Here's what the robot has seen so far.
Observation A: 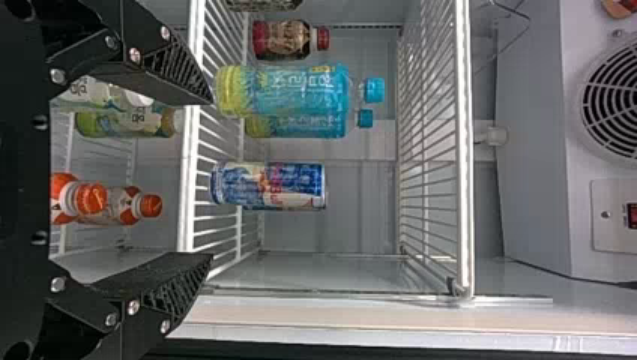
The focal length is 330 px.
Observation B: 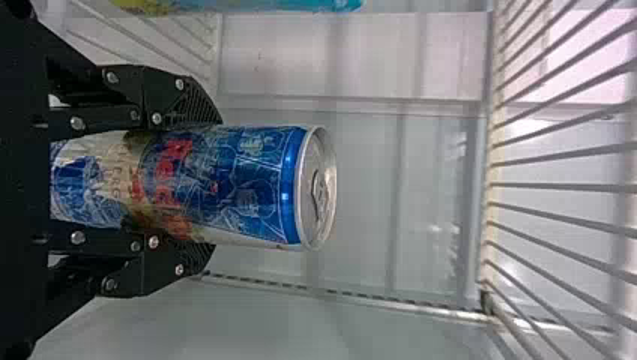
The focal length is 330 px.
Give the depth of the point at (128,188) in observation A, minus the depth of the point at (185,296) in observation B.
10.1 inches.
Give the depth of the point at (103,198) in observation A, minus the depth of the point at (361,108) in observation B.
3.2 inches.
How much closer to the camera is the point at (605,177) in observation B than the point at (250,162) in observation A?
3.7 inches.
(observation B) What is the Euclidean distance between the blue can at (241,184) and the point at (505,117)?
10.1 inches.
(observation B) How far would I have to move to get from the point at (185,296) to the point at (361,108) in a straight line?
9.3 inches.
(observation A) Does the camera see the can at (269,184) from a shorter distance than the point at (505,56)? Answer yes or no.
Yes.
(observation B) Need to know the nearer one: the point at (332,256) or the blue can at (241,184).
The blue can at (241,184).
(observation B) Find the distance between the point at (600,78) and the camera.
5.9 inches.
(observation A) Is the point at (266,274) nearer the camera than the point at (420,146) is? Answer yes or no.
Yes.
